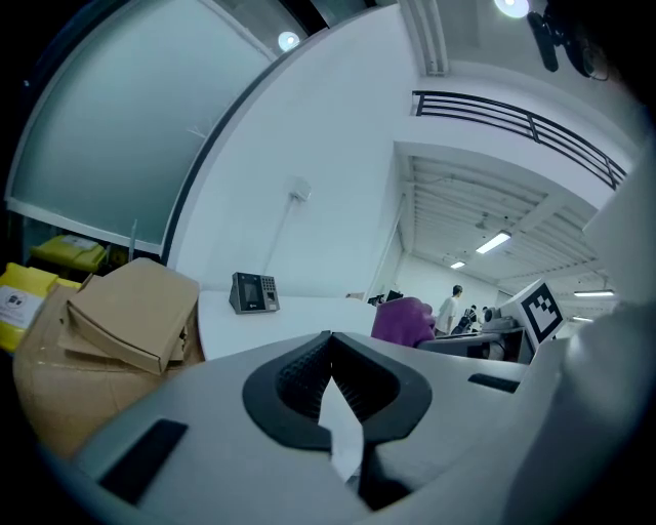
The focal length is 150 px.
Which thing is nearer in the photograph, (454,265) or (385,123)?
(385,123)

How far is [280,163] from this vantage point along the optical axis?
0.55 meters

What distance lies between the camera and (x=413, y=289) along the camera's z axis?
5.04 metres

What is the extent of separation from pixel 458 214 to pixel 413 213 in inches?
41.00

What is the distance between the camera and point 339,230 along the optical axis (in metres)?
1.08

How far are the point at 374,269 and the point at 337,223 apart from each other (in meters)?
1.43

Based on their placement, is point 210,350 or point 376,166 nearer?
point 210,350

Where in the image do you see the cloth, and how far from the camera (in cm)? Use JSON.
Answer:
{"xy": [403, 319], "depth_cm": 17.3}

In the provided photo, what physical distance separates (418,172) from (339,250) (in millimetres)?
2050

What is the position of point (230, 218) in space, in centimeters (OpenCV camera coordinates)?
(-34.1, -14.3, 46.6)

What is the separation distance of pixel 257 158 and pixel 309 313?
2.103ft

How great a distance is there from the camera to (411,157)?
1.77m

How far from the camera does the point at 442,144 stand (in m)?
1.14

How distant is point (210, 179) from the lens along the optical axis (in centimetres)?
36.0

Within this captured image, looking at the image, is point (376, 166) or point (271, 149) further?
point (376, 166)

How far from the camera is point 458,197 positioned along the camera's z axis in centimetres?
202.1

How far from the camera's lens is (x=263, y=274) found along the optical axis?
0.66 metres

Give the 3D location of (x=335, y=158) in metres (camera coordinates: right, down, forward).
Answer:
(0.034, -0.590, 0.795)
